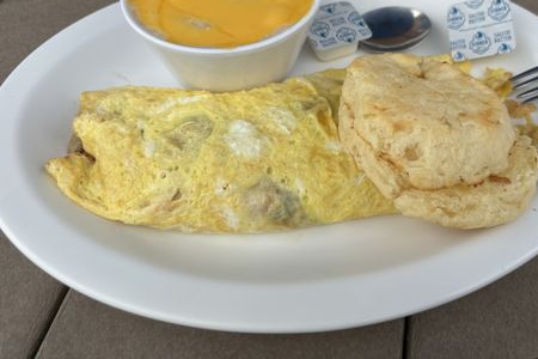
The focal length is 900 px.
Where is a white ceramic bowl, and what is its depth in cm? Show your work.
Location: (230, 59)
Endpoints: (151, 44), (306, 35)
Size in pixels = sqrt((306 - 151)**2 + (44 - 35)**2) = 155 px
Actual size ~ 8.6 cm
Depth = focal length * actual size / size in pixels = 900 * 8.6 / 155 = 49.9 cm
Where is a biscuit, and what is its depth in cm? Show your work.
Location: (421, 123)
Endpoints: (341, 99), (509, 150)
Size in pixels = sqrt((509 - 341)**2 + (150 - 99)**2) = 176 px
Actual size ~ 8.4 cm
Depth = focal length * actual size / size in pixels = 900 * 8.4 / 176 = 43.0 cm
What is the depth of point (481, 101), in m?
0.44
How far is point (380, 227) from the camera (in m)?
0.46
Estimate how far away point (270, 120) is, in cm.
47.8
